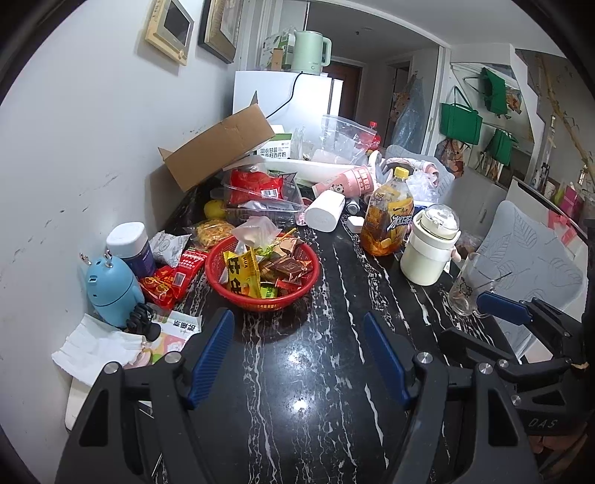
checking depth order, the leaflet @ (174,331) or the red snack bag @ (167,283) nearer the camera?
The leaflet.

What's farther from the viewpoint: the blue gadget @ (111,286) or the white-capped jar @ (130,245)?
The white-capped jar.

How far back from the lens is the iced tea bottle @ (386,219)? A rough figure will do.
43cm.

